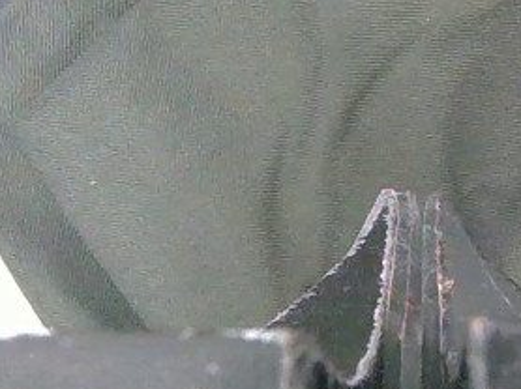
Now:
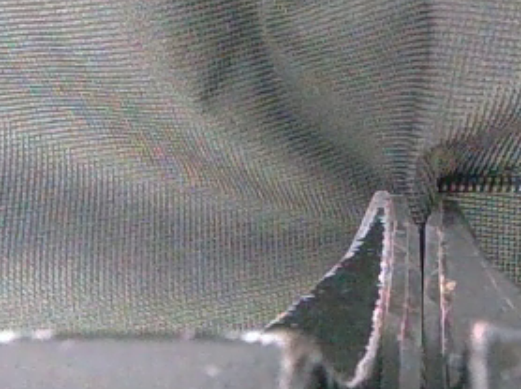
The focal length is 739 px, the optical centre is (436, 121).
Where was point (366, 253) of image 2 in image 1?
on the gripper
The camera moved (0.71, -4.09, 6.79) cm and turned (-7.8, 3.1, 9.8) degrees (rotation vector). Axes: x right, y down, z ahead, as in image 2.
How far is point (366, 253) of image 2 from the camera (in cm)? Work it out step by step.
Same point in image 1: it moves with the camera, so can't triangulate
Estimated depth ≈ 10.8 cm
